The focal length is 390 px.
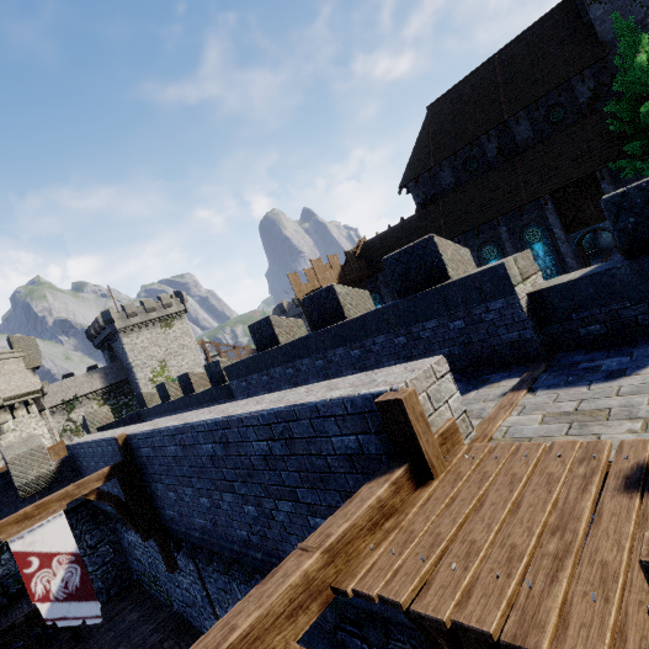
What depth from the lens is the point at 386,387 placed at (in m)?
4.06

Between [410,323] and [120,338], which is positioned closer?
[410,323]

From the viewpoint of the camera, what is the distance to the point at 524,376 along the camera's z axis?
5.86 meters

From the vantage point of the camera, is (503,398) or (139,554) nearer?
(503,398)

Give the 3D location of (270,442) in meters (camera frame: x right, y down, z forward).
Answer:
(-0.79, 1.72, 5.79)

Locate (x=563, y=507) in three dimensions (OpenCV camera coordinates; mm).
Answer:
(1580, 1209, 2653)

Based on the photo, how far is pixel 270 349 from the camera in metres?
11.5

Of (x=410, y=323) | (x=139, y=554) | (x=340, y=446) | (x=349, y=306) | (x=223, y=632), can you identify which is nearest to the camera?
(x=223, y=632)

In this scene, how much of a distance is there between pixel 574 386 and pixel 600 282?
6.35ft

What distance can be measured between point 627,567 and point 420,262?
21.3 ft

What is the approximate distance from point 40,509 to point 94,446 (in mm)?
4706

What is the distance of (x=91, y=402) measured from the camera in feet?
164

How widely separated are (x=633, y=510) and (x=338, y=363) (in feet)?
24.4

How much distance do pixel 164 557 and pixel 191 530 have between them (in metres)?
2.61

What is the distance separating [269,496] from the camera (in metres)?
6.28

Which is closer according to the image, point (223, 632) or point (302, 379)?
point (223, 632)

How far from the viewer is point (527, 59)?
26.7 meters

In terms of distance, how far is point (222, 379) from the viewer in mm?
15180

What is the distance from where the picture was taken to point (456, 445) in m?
4.19

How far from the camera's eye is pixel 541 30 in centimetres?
2644

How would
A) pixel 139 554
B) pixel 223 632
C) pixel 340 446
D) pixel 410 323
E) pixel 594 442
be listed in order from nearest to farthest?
pixel 223 632
pixel 594 442
pixel 340 446
pixel 410 323
pixel 139 554

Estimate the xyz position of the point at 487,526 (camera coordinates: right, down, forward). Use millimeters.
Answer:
(1124, 1392, 2772)

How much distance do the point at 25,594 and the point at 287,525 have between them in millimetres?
17400
